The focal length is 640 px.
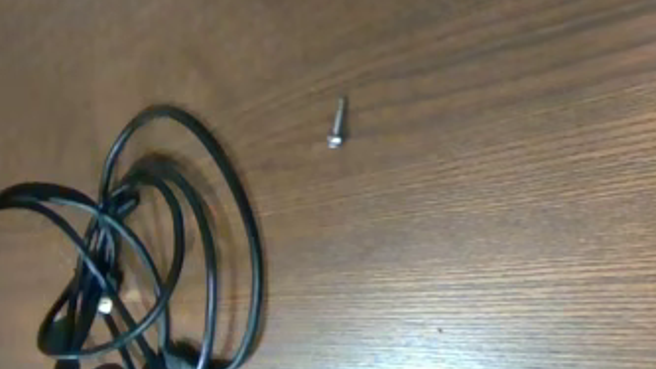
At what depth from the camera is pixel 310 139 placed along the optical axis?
1.037 ft

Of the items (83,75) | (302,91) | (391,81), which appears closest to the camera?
(391,81)

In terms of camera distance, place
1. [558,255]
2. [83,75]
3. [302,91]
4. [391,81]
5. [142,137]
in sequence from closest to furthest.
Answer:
1. [558,255]
2. [391,81]
3. [302,91]
4. [142,137]
5. [83,75]

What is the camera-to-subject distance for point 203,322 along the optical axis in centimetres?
39.3

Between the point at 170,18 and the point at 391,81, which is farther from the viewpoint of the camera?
the point at 170,18

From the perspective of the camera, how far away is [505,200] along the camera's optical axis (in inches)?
9.45

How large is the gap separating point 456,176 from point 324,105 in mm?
81

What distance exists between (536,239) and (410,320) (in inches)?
3.04

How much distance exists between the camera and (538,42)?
0.22m

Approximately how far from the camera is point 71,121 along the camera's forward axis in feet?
1.64

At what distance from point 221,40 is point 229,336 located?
169 millimetres

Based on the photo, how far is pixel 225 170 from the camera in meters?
0.36

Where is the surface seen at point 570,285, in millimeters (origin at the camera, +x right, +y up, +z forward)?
(89, -37, 224)

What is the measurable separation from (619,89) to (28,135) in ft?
1.61

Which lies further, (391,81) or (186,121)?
(186,121)

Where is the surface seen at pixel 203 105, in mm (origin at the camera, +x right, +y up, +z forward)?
(-68, 45, 376)

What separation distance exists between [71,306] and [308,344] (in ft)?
0.73

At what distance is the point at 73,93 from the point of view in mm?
492

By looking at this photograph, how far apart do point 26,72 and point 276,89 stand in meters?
0.30

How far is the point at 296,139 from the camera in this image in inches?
12.73

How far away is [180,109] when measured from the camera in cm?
39.5

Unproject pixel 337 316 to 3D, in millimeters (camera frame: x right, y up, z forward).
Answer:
(6, -65, 319)

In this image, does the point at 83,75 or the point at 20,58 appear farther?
the point at 20,58
